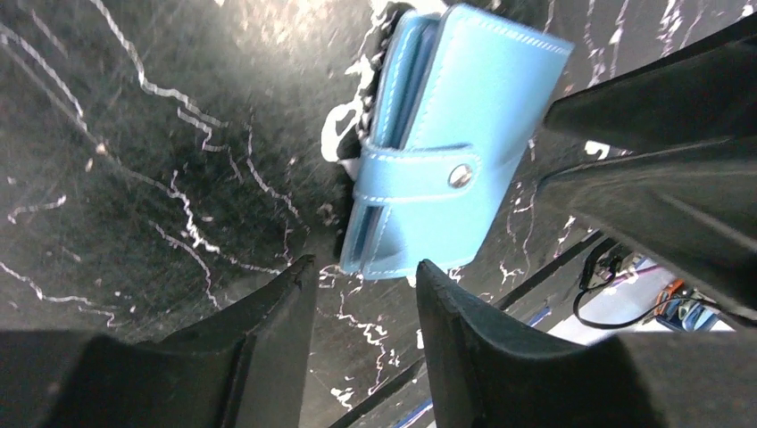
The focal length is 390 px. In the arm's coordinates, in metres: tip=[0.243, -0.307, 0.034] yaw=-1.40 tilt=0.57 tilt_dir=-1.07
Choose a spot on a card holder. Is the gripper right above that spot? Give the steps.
Card holder: at (446, 152)
Going straight down, the gripper lands at: (353, 249)
Gap right in the picture ~ 0.033 m
Gap up in the picture ~ 0.040 m
Picture right, in the arm's axes = (cos(yaw), sin(yaw)) = (cos(-1.40), sin(-1.40)) = (0.170, -0.985)
Picture up, in the arm's axes = (-sin(yaw), cos(yaw)) = (0.985, 0.170)
Move = gap right * picture right + gap up * picture up = 0.033 * (0.170, -0.985) + 0.040 * (0.985, 0.170) = (0.045, -0.026) m
New position = tip + move = (0.243, -0.307) + (0.045, -0.026) = (0.288, -0.333) m
Length of the move = sqrt(0.045**2 + (-0.026)**2) = 0.052 m
Lined up (within 0.02 m)? 0.052 >= 0.02, so no
